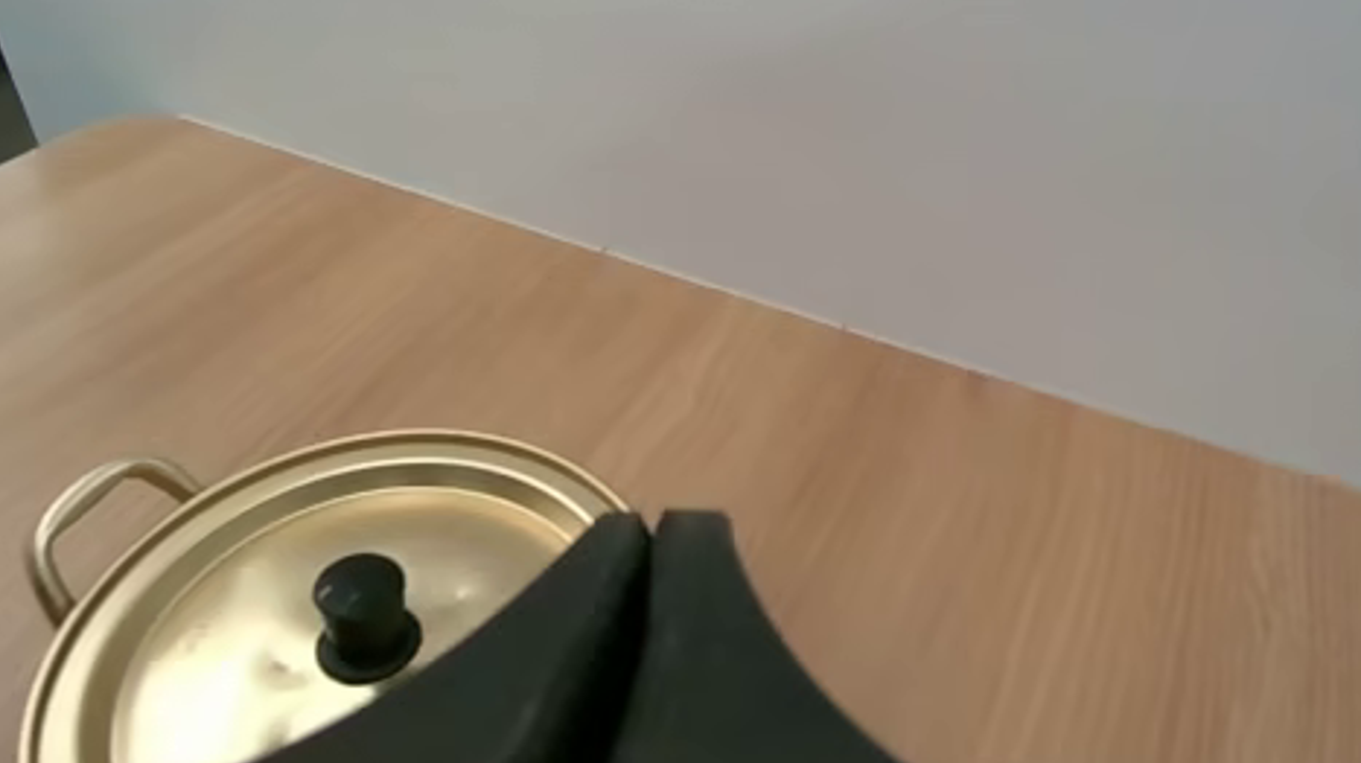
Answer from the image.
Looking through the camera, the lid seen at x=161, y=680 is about 12 inches away.
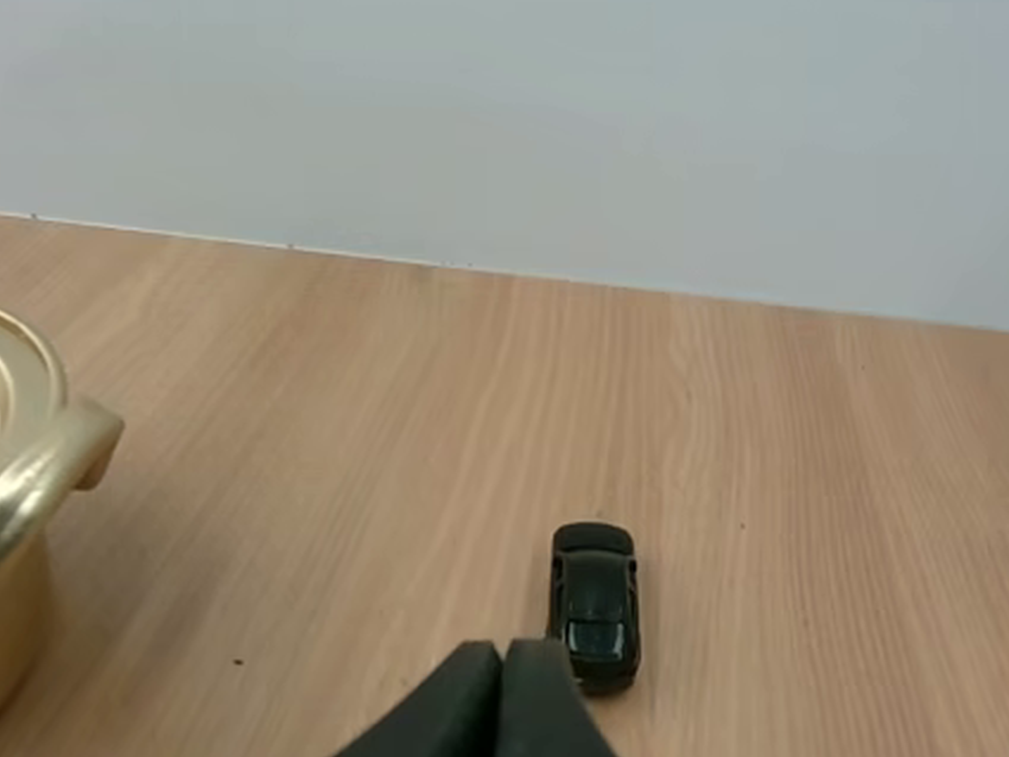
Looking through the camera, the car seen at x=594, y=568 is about 11 inches away.
